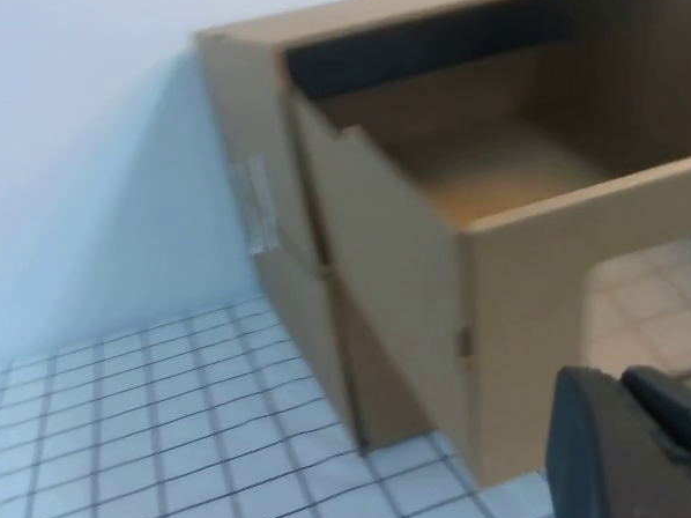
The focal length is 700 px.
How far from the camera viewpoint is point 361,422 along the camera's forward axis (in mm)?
479

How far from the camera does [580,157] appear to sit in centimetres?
49.1

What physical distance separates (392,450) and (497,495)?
0.276 feet

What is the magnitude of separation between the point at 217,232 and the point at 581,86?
377 millimetres

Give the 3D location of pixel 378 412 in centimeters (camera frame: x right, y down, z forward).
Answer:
(2.3, 10.5, 48.0)

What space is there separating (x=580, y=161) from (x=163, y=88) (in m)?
0.37

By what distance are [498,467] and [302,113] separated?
0.20 meters

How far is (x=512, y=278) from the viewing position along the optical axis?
0.759 ft

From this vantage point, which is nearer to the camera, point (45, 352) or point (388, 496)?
point (388, 496)

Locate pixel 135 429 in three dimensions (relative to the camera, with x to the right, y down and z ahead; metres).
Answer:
(-0.170, 0.139, 0.573)

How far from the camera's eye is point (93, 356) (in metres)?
0.71

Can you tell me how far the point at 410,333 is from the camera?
0.31 metres

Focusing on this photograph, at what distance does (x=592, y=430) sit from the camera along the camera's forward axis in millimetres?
93

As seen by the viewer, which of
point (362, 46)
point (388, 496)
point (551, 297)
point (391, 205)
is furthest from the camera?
point (362, 46)

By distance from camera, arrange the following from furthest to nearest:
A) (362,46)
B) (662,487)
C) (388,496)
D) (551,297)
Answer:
(362,46) → (388,496) → (551,297) → (662,487)

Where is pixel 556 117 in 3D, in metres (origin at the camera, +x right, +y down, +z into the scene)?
(0.165, -0.111, 0.555)

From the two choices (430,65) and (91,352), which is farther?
(91,352)

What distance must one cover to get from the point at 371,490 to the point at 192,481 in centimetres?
13.2

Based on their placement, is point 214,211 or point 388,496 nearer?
point 388,496

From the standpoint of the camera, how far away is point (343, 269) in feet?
1.31

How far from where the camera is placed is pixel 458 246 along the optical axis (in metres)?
0.22

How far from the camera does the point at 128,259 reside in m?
0.71

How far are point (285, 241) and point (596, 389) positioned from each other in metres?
0.41
